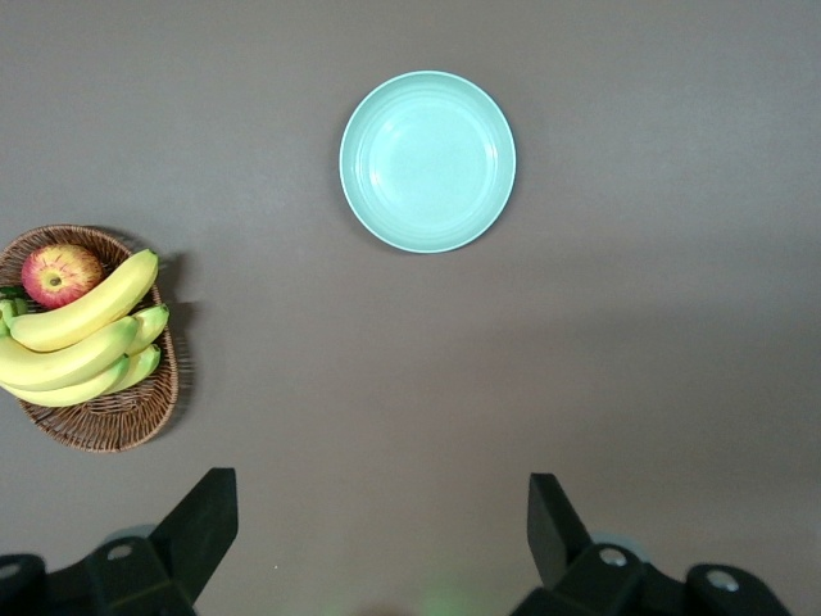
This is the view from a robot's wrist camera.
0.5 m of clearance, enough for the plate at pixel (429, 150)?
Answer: Yes
